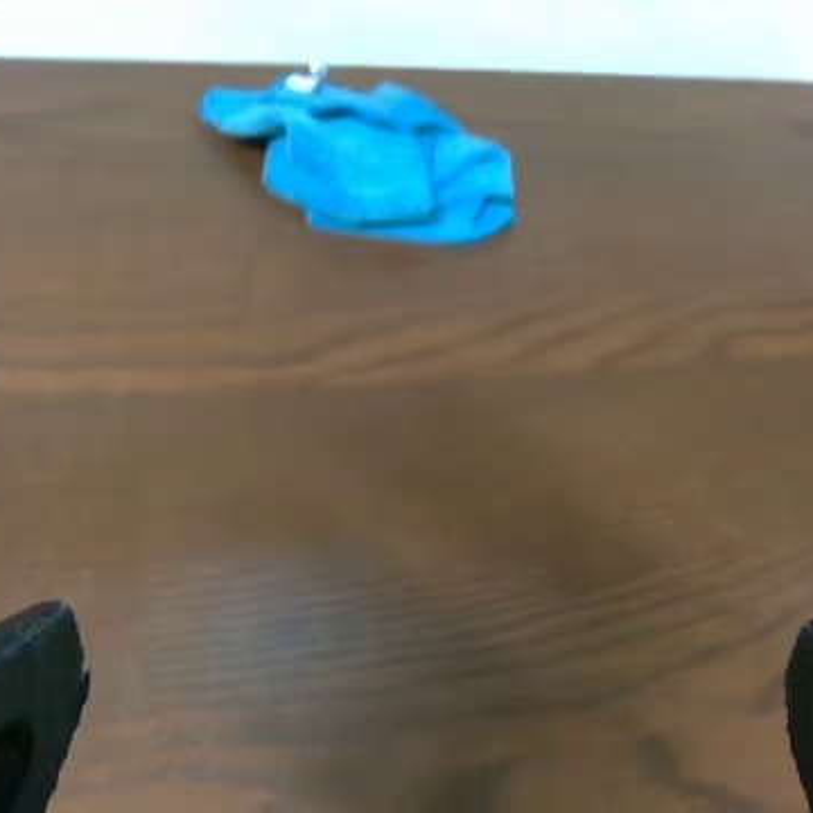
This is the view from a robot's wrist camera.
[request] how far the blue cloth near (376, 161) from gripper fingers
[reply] It measures 37.2 cm.
